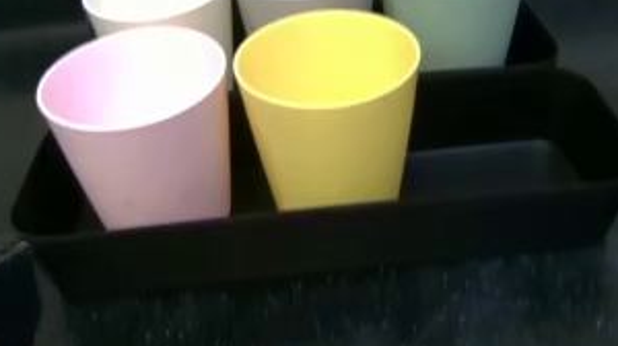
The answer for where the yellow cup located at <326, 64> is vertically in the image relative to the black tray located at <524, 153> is up.
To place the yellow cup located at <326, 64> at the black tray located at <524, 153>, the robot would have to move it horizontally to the right in the image.
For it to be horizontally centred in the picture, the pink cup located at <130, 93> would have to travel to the right.
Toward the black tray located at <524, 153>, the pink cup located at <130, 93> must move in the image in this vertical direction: down.
